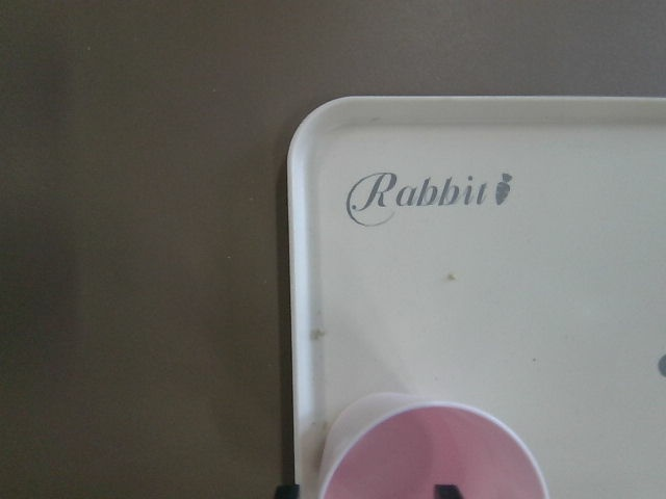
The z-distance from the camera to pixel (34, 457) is 22 centimeters.
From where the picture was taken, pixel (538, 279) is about 25 centimeters away.
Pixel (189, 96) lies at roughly 24 centimeters from the camera.
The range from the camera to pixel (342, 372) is 23 centimeters.
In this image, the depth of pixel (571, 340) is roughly 25 centimeters.
